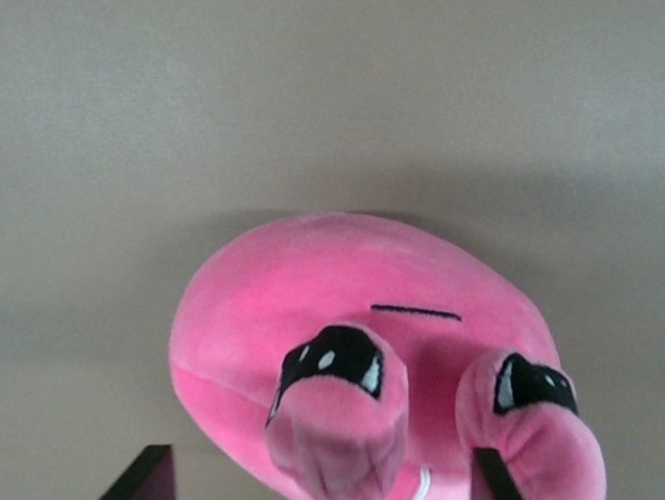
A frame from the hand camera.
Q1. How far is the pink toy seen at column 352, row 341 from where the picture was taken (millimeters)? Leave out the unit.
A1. 182

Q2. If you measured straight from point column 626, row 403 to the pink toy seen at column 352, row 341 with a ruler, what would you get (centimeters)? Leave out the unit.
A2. 26.9

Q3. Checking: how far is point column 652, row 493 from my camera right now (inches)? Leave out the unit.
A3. 14.5

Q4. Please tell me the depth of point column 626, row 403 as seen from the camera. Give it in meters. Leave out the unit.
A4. 0.355

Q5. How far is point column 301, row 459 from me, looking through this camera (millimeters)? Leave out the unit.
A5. 166

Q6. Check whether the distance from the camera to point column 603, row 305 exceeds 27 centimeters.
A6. Yep

